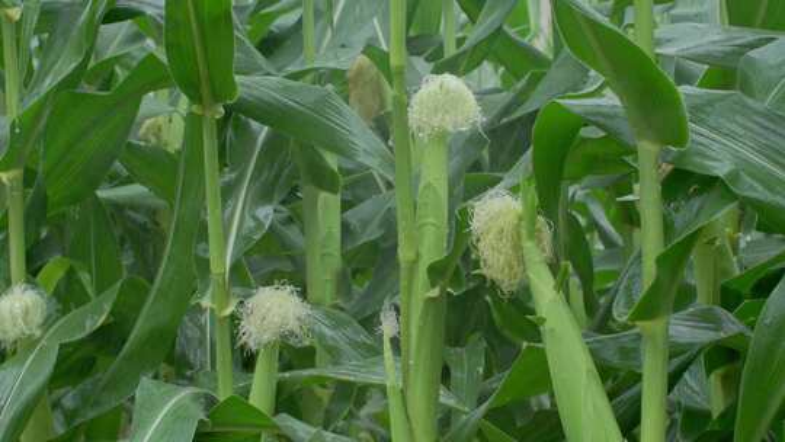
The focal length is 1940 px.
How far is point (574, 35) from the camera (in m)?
1.630
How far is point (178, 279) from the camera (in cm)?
189.7
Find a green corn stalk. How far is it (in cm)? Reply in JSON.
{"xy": [708, 288], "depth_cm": 192.4}
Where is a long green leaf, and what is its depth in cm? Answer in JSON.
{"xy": [159, 297], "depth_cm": 190.7}
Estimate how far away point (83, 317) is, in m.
1.961
